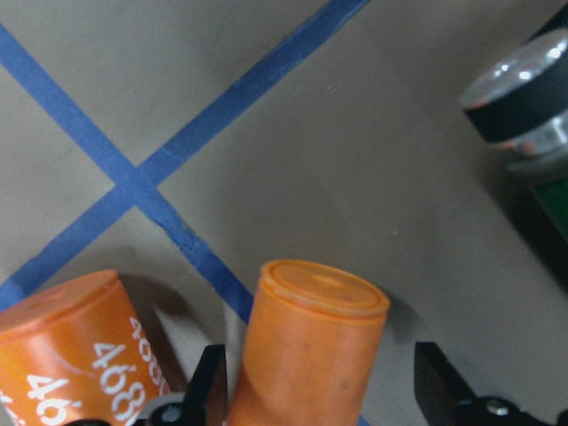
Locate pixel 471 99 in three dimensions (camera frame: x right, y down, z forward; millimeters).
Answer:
(48, -30, 106)

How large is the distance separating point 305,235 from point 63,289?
9.1cm

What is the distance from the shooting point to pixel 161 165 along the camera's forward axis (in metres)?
0.157

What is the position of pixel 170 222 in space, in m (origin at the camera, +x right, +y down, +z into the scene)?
(-0.045, 0.003, 0.161)

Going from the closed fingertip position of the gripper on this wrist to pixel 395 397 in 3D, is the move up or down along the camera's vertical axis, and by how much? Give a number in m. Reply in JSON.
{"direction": "down", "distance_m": 0.023}

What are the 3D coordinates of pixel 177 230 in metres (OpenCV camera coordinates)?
(-0.043, 0.006, 0.161)

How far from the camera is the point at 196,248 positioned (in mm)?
163

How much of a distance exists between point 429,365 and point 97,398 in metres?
0.105

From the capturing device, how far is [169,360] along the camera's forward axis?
0.557ft

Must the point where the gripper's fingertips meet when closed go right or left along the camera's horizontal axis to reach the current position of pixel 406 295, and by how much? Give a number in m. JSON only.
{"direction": "right", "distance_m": 0.038}

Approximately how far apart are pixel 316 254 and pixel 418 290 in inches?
1.82

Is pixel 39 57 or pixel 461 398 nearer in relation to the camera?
pixel 461 398

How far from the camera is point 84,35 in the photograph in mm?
147

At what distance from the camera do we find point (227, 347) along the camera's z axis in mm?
171

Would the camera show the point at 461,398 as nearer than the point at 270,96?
Yes

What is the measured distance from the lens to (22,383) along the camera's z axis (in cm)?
12.0

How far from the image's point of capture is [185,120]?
0.508ft

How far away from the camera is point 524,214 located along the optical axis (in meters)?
0.167

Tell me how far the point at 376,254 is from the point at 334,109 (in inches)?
2.38

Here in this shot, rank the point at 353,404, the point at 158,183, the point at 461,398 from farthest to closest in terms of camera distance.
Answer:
the point at 158,183 > the point at 353,404 > the point at 461,398

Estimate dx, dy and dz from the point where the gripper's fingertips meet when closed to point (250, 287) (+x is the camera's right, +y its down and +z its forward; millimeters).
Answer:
(-27, -28, 7)

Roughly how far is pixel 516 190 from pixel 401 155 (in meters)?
0.049

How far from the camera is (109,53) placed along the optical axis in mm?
149

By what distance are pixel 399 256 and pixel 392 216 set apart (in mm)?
17

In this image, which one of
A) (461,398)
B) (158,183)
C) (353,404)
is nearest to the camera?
(461,398)

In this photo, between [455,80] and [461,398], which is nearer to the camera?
[461,398]

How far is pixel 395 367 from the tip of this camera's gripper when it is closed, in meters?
0.040
